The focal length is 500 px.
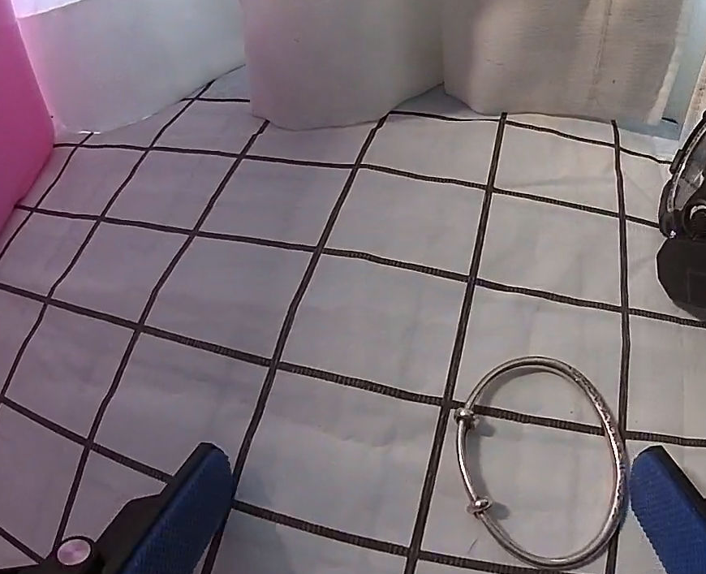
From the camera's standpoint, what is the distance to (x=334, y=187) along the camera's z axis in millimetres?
171

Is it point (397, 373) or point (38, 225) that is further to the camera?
point (38, 225)

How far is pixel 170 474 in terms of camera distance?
0.390ft

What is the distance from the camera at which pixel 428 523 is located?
10.6cm

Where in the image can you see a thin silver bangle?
(534,464)

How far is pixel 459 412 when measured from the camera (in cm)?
11.7

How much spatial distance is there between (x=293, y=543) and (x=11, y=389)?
0.111m

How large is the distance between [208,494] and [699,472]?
123 millimetres

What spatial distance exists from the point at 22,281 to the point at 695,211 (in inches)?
9.19

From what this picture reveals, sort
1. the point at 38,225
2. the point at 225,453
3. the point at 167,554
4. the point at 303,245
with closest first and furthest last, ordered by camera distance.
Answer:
the point at 167,554 < the point at 225,453 < the point at 303,245 < the point at 38,225

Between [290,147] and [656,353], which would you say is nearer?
[656,353]

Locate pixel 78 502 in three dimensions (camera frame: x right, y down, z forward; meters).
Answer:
(-0.080, 0.058, 0.116)

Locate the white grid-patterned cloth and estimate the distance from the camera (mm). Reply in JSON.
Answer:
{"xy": [286, 286], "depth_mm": 149}

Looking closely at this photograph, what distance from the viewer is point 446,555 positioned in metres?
0.101

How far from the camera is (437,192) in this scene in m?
0.165

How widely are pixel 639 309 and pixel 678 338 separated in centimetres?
1.5

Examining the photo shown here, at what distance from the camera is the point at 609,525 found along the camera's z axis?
98 mm

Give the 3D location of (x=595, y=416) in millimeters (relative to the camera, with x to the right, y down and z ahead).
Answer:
(62, 34, 115)

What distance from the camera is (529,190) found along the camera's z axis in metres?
0.162
